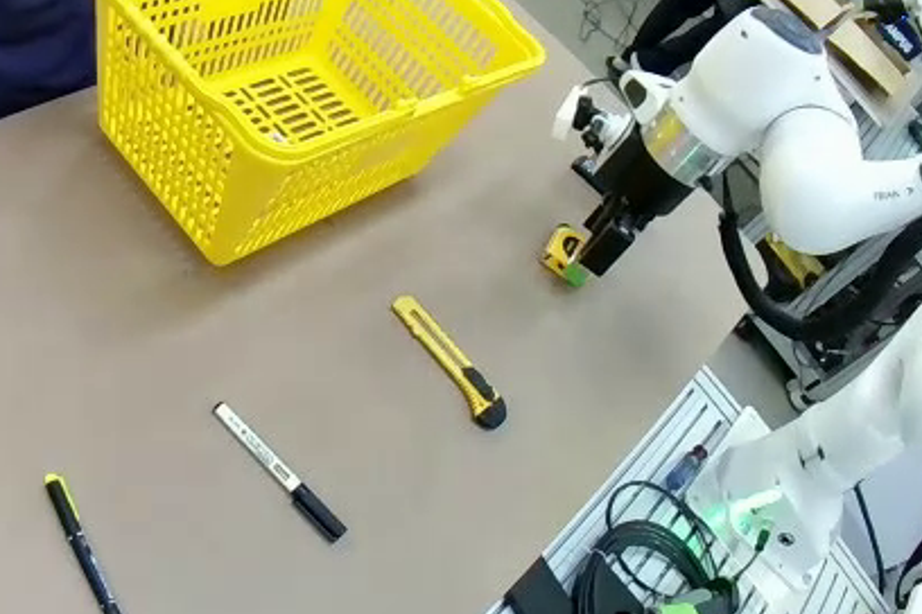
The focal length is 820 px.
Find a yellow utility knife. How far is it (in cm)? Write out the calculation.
Pixel: (486, 405)
Opposite edges: (404, 296), (498, 423)
Span in pixels = sqrt((498 - 404)^2 + (423 - 296)^2) = 158 px
Real span ≈ 14.3 cm
Depth = focal length * real span / span in pixels = 820 * 14.3 / 158 = 74.2 cm
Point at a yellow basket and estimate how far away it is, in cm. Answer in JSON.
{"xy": [294, 55], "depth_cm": 83.8}
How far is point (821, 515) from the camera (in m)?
0.892
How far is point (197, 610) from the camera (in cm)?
54.3
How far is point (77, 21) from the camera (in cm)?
75.6
